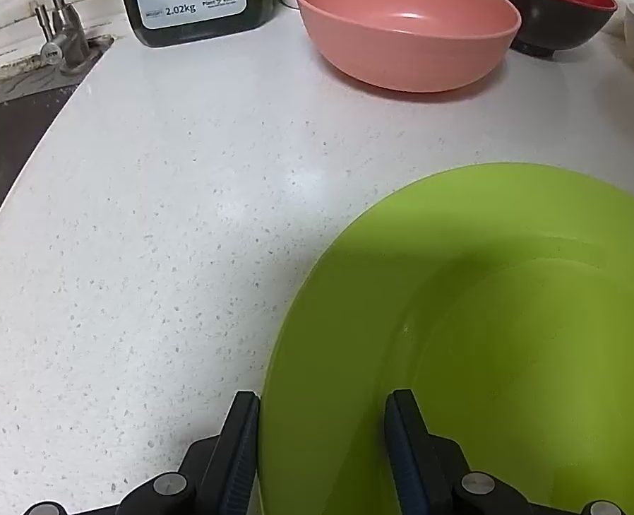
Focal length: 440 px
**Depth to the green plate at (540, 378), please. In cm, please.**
13.1

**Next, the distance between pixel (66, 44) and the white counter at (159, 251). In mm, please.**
250

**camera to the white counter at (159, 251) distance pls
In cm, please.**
17.0

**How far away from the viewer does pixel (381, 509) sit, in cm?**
10.0

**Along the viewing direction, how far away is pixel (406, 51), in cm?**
18.5

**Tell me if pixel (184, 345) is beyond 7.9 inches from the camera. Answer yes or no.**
No

